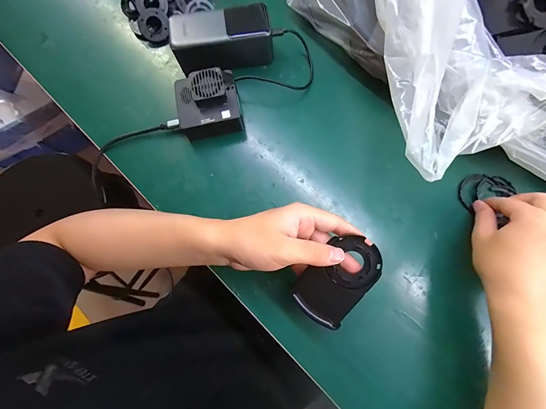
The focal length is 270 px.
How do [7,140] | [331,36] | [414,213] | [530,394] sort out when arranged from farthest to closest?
[7,140], [331,36], [414,213], [530,394]

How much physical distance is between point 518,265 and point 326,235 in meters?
0.17

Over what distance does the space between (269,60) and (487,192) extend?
1.092 ft

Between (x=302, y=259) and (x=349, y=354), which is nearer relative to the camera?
(x=302, y=259)

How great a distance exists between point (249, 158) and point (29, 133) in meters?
1.24

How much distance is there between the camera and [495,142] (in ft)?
0.90

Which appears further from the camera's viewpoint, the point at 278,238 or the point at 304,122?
the point at 304,122

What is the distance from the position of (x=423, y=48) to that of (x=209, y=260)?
0.28 meters

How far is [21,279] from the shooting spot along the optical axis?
27.8 centimetres

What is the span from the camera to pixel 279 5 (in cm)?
40.4

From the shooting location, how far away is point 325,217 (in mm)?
245

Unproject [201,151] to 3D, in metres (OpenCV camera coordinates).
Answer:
(-0.096, -0.071, 0.358)

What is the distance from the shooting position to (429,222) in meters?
0.32

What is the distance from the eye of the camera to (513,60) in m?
0.23

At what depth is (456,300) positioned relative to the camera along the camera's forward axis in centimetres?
29.6

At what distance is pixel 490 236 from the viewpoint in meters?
0.26

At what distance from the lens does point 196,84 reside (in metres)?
0.33

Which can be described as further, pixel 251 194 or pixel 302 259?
pixel 251 194

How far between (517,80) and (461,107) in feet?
0.14

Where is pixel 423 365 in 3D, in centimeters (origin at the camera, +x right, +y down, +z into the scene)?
(16.1, 17.2, 27.8)

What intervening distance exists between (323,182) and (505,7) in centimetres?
32.2

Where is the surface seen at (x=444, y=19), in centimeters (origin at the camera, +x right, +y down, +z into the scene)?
(15.5, -16.8, 23.9)

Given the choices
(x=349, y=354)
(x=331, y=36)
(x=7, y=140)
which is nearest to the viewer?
(x=349, y=354)
